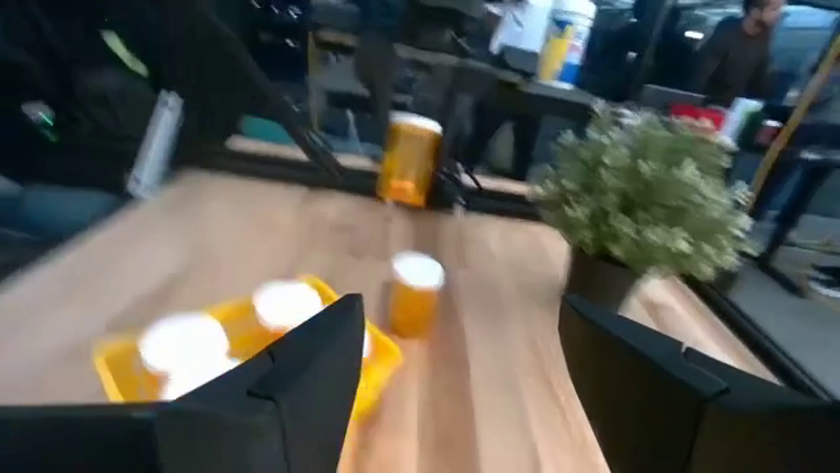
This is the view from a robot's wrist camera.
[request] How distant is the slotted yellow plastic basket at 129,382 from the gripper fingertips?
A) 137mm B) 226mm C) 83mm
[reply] B)
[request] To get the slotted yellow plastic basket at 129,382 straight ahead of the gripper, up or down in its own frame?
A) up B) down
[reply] B)
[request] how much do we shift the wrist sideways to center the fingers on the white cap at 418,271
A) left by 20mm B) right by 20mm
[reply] A)
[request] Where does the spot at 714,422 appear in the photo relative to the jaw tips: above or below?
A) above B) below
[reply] B)
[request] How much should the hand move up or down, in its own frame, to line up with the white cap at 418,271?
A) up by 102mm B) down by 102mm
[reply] B)
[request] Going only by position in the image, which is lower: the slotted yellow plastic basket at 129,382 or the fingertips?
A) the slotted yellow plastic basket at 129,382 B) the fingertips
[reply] A)
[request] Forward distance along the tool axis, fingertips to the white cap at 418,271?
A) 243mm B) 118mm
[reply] A)
